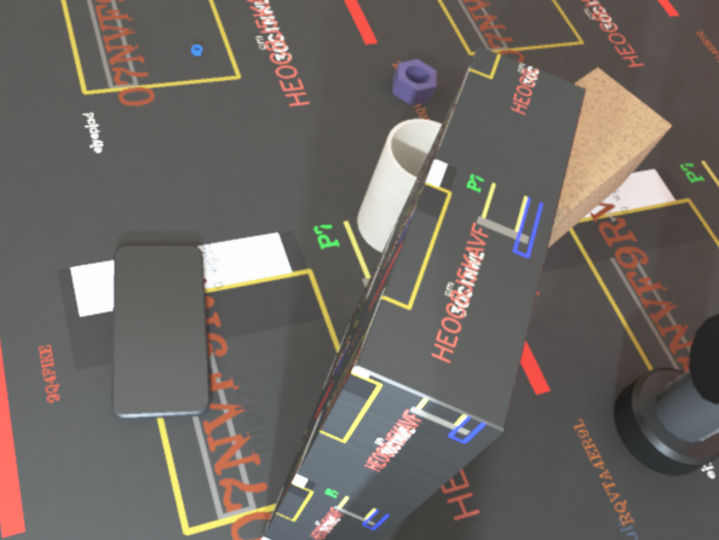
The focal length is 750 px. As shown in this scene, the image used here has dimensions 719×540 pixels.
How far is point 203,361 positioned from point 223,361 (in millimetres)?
17

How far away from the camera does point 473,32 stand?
82.7cm

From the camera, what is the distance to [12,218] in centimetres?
57.6

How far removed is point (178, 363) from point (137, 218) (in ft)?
0.456

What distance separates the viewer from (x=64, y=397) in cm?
51.2

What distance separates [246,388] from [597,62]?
55.6cm

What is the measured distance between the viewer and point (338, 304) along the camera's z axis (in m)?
0.604

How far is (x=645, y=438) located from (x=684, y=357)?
118mm

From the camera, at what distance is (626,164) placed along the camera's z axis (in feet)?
2.108

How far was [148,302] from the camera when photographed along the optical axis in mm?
557

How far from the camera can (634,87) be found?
836 mm

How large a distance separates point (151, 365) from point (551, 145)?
32.6 centimetres

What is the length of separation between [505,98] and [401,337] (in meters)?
0.142

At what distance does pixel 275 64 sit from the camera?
0.732 metres

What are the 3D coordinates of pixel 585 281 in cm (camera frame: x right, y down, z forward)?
(19.9, 1.0, 67.5)

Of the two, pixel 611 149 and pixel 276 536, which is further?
pixel 611 149

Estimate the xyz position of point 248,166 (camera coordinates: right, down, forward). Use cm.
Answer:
(-9.8, -9.2, 65.8)

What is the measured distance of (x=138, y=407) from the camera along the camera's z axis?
512 millimetres

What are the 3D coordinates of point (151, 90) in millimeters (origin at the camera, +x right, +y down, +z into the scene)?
(-192, -166, 679)
